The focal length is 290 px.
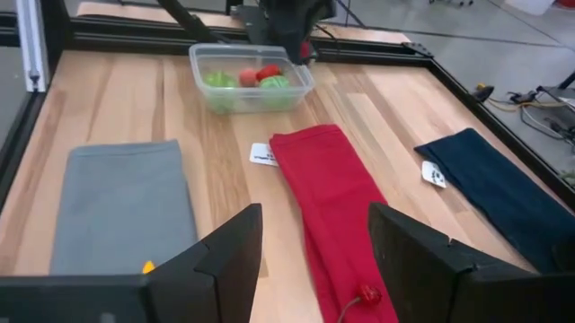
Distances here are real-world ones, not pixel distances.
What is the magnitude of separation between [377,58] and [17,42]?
2.068ft

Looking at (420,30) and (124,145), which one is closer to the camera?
(124,145)

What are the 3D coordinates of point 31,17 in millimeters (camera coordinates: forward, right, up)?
(369, -328, 186)

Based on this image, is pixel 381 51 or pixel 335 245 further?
pixel 381 51

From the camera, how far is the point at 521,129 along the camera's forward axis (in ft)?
7.863

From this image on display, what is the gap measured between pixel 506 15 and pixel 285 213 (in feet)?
20.571

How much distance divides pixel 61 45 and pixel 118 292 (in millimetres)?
552

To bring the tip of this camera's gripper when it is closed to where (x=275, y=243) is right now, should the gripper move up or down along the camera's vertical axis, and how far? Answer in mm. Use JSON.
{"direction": "down", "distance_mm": 66}

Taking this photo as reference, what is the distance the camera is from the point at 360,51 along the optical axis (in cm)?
64.3

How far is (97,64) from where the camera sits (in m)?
0.441

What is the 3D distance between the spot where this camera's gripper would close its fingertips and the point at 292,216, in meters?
0.226

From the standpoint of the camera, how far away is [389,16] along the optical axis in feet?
11.867

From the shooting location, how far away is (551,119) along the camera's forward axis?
2612 millimetres

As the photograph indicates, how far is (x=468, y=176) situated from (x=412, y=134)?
0.354 feet

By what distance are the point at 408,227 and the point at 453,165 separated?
0.429m

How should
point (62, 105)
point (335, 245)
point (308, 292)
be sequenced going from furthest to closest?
1. point (62, 105)
2. point (335, 245)
3. point (308, 292)

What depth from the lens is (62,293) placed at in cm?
3.5

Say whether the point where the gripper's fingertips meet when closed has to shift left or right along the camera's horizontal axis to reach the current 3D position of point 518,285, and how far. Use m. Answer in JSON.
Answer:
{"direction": "right", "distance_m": 0.025}

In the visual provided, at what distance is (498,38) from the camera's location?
391.8 cm

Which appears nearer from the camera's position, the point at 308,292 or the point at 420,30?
the point at 308,292

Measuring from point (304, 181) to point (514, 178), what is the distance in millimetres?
346

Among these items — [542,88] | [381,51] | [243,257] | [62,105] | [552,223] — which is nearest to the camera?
[243,257]

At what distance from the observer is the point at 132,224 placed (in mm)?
278

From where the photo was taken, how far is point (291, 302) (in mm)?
268

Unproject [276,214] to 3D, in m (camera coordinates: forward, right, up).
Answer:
(0.328, -0.014, -0.059)

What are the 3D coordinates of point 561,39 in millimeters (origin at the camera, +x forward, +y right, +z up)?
(4376, 4126, 1860)

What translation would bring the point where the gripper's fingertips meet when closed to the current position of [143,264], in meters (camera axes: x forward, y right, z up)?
(0.148, -0.139, -0.072)
